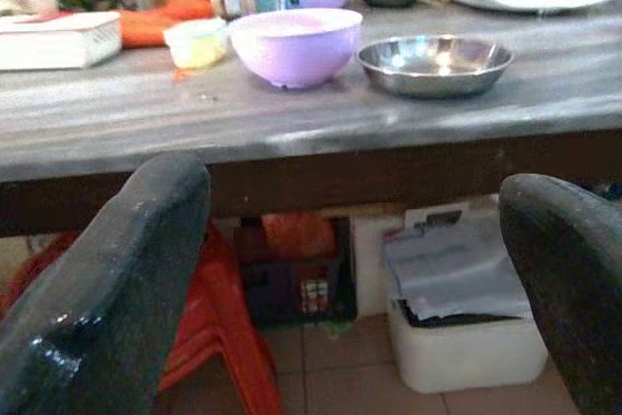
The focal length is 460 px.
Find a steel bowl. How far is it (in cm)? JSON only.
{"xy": [424, 66], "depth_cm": 49.9}
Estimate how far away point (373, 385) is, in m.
0.962
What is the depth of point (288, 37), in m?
0.420
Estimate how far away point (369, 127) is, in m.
0.381
